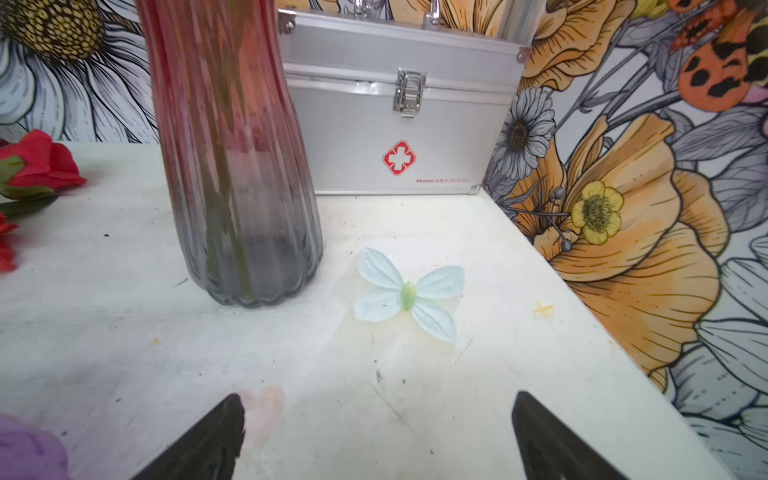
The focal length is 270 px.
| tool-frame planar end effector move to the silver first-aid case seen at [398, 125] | Right: 2.1 centimeters, up: 7.1 centimeters |
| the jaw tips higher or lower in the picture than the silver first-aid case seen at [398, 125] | Lower |
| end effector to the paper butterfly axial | 13.0 centimeters |
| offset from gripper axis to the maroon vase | Left: 8.1 centimeters, up: 5.9 centimeters |
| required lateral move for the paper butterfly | Right |
